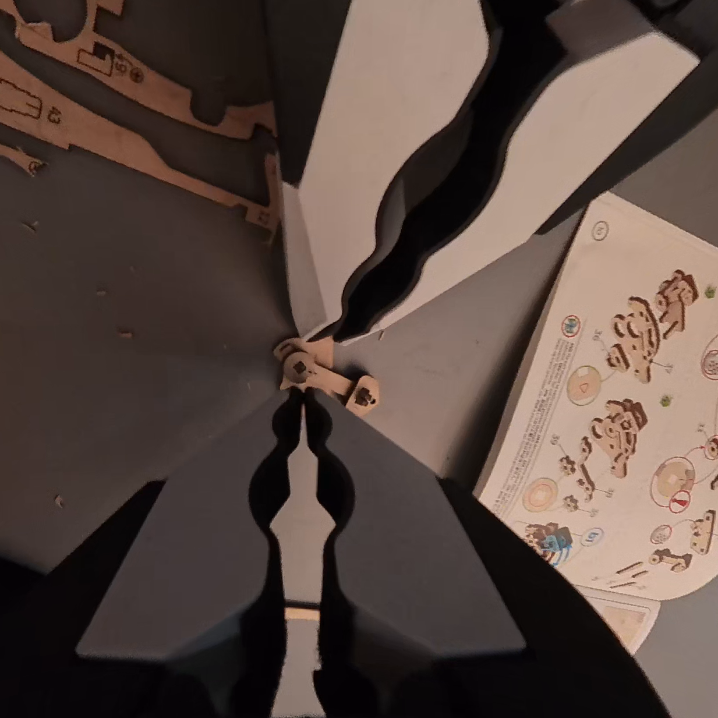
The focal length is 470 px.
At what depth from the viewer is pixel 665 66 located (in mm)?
97

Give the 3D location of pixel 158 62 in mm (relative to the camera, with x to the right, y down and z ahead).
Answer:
(-55, -77, 133)

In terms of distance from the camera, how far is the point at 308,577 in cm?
18.3

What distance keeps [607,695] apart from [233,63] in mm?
161

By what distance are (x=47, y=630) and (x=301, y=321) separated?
102 mm

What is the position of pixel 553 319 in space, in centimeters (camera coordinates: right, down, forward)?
(6.7, -1.1, 18.1)

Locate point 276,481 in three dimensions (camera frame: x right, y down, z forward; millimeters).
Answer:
(-19, 28, 100)

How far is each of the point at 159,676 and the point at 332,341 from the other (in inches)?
4.68

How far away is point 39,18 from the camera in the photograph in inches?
4.87

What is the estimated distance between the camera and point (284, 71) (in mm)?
83

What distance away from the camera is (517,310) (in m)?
0.18

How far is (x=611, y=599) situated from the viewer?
232 mm

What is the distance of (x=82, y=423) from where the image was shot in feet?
0.47

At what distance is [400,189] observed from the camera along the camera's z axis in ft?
0.51

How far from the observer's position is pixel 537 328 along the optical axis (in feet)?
0.60
